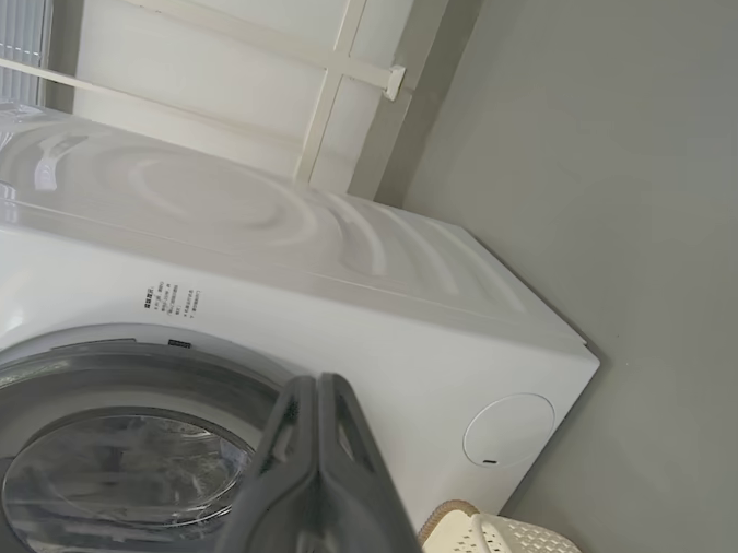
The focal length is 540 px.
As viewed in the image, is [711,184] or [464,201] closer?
[711,184]

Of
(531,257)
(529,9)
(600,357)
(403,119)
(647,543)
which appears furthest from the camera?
(403,119)

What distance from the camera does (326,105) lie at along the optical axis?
1175 millimetres

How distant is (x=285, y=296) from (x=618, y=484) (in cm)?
39.5

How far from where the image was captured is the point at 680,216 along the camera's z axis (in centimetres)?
57.3

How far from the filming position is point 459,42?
1096 millimetres

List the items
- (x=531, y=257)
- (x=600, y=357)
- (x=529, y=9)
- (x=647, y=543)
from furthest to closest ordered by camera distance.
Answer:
1. (x=529, y=9)
2. (x=531, y=257)
3. (x=600, y=357)
4. (x=647, y=543)

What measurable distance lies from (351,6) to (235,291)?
86.6cm

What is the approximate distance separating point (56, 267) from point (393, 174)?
85.9 cm

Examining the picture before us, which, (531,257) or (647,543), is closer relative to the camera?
(647,543)

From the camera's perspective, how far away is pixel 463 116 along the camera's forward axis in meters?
1.071

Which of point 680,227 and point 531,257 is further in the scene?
point 531,257

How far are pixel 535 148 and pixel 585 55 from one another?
0.135 meters

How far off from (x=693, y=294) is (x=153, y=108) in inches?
41.19

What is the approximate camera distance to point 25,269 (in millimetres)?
396

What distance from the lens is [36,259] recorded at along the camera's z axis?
1.298ft

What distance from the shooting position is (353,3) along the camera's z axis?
110.1 centimetres

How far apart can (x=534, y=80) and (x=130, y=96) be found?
795 millimetres

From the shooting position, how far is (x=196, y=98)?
1.150 metres

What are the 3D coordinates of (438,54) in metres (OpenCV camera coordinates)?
(0.134, -0.437, 1.097)

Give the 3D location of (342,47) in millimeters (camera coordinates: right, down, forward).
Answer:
(-57, -477, 1138)

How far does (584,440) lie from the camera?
2.039 feet

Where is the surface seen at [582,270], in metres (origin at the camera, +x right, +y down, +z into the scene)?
(0.255, -0.007, 0.686)
